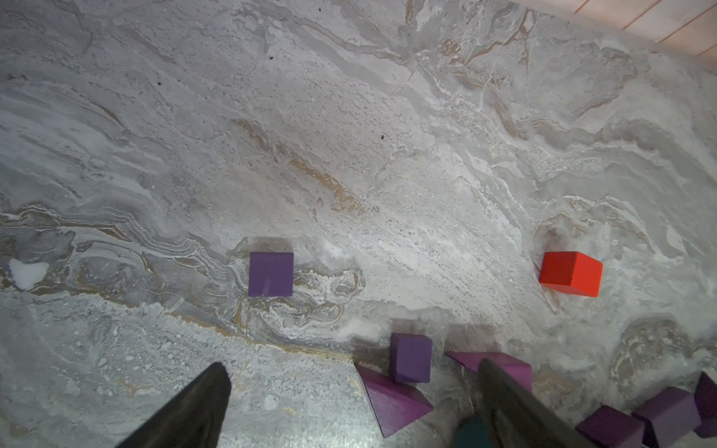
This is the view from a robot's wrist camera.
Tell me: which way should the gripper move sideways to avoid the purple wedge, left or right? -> Left
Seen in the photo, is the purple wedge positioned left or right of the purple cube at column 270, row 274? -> Right
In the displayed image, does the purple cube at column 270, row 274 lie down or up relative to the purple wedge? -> Up
